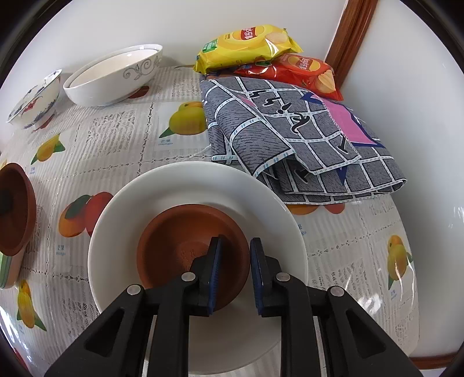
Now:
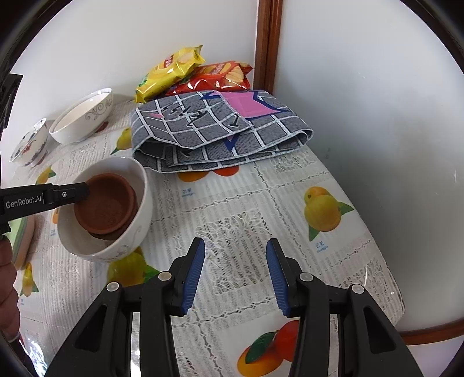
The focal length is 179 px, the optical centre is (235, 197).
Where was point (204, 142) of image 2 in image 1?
[324, 167]
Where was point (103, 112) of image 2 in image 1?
[149, 72]
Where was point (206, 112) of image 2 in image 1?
[308, 119]
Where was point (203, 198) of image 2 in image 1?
[316, 241]
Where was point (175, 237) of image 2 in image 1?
hidden
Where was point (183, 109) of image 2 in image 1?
[282, 105]
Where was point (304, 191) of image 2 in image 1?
[387, 239]
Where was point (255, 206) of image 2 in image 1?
[360, 255]
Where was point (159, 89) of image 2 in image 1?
[232, 63]
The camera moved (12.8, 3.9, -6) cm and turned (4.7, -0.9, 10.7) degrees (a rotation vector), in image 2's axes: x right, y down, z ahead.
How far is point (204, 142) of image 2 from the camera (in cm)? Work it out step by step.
In image 1: (324, 167)
Lens distortion: too large to triangulate
Depth: about 22.6 cm
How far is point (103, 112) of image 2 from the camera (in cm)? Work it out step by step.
In image 1: (149, 72)
Lens distortion: too large to triangulate
Depth: about 28.1 cm
